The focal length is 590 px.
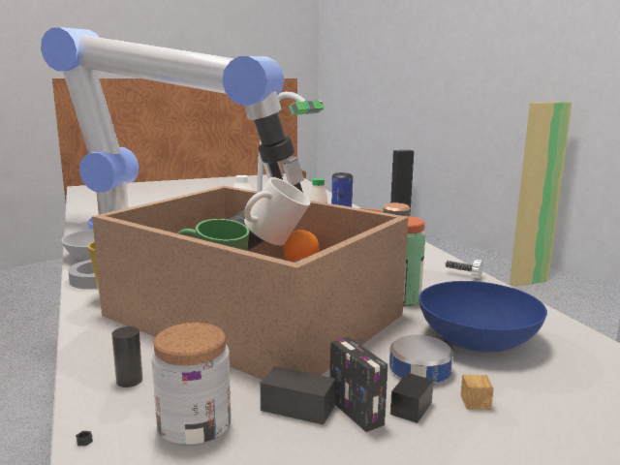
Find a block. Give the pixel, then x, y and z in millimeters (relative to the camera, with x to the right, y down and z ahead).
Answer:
(297, 394), at (-14, 190, 687)

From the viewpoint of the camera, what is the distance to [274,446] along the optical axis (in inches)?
25.50

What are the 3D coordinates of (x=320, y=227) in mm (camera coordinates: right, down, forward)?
(18, -9, 1029)

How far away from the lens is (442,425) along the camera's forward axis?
0.687m

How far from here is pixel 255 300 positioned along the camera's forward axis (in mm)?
757

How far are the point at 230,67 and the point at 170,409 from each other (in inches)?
28.21

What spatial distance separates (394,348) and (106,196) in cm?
86.6

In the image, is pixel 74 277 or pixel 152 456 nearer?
pixel 152 456

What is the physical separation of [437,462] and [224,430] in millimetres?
236

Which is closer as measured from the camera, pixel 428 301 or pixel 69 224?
pixel 428 301

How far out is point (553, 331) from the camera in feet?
3.055

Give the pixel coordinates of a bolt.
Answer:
(470,268)

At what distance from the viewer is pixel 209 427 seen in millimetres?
642

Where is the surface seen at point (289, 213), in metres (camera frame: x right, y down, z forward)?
(-0.033, -0.030, 0.937)

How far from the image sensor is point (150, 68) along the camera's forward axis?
123.0 centimetres

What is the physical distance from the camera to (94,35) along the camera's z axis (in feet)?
4.455

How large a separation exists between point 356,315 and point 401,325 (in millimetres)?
127

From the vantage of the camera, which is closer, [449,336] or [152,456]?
[152,456]

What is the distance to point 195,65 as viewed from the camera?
1.188 meters

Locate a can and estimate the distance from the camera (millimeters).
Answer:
[421, 357], 772 millimeters
